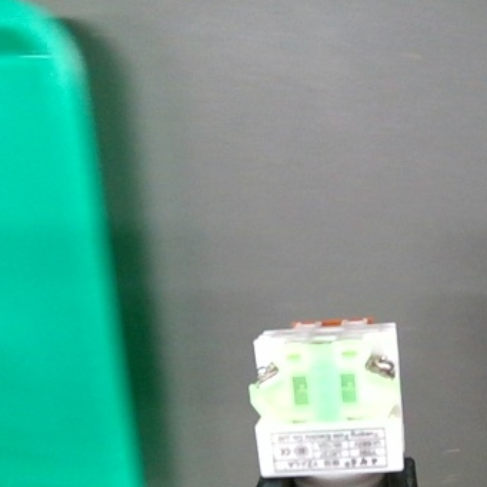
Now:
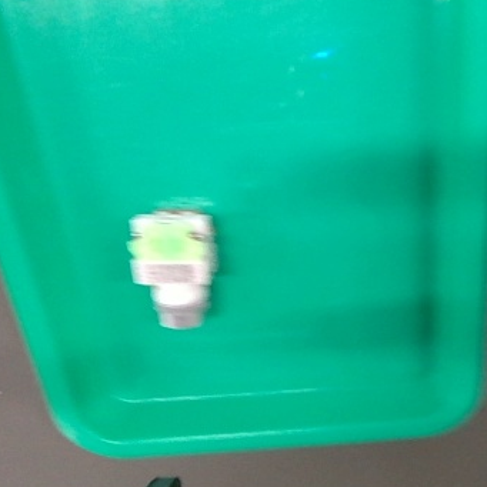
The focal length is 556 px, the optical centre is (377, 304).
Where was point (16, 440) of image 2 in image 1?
out of view
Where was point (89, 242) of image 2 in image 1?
out of view
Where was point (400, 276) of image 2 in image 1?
[88, 388]
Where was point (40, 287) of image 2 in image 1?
out of view
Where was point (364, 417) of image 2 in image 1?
out of view
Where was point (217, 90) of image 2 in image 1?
out of view
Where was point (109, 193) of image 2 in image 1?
out of view
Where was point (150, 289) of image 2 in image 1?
out of view
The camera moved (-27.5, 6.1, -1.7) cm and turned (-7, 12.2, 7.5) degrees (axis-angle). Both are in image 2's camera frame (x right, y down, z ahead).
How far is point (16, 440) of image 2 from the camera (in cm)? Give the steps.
Same point in image 1: out of view, so can't triangulate
Estimated depth: about 37.7 cm
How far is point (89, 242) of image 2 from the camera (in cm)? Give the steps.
Same point in image 1: out of view, so can't triangulate
Estimated depth: about 32.1 cm
